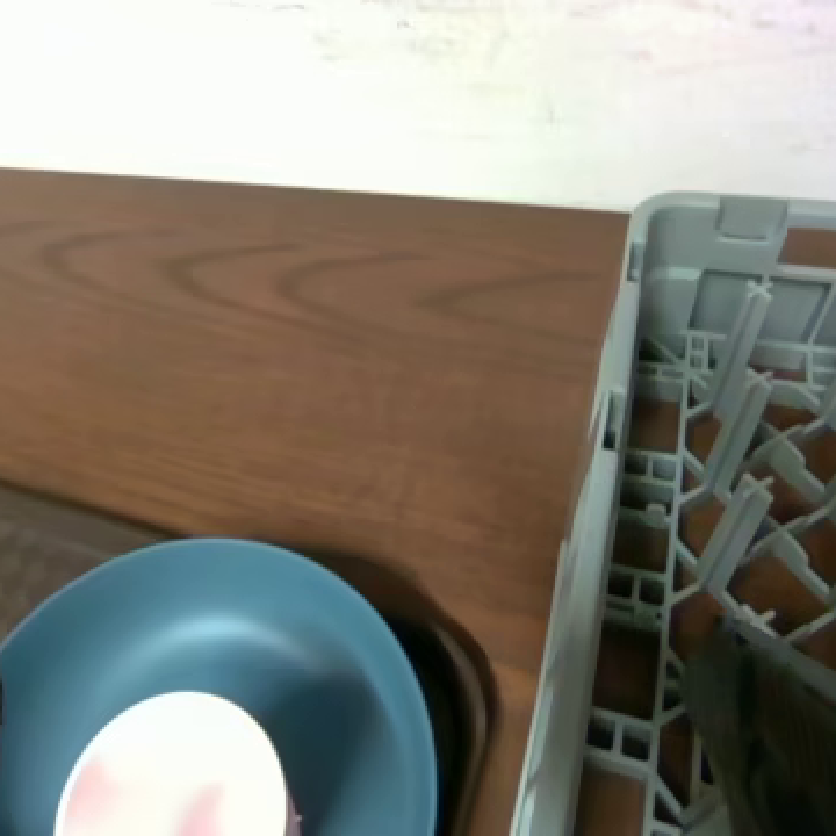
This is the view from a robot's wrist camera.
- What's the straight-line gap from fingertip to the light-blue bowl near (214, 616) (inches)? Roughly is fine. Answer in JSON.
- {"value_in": 11}
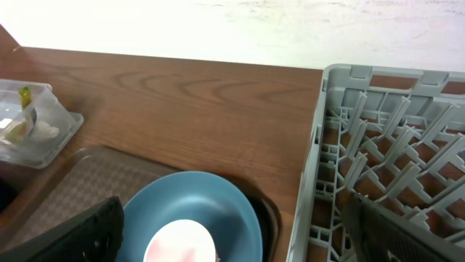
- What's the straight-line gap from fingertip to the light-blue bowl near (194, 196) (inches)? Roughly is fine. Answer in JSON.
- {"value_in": 11}
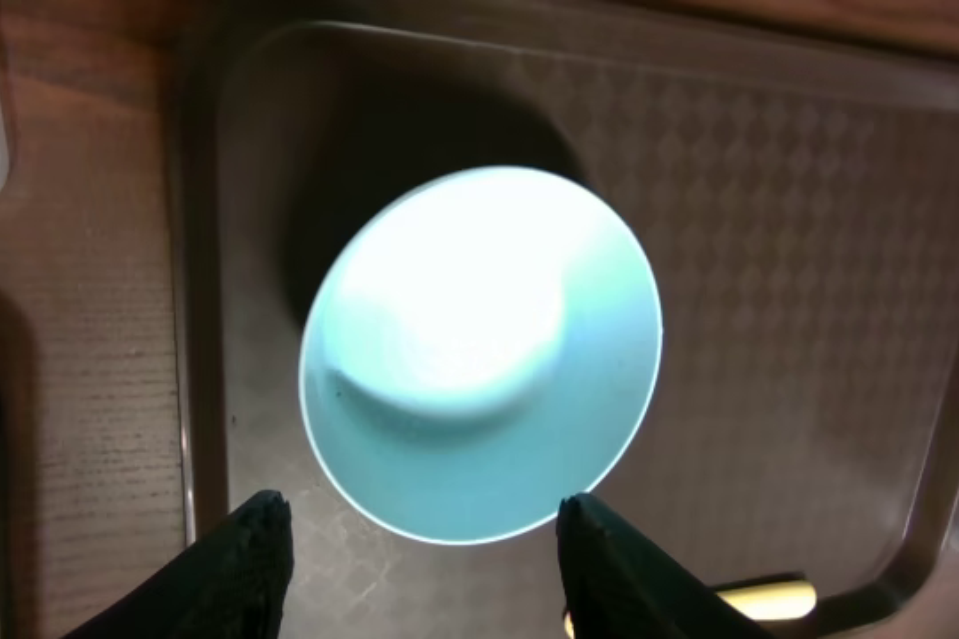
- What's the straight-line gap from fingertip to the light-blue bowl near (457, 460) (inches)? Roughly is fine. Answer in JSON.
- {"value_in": 5}
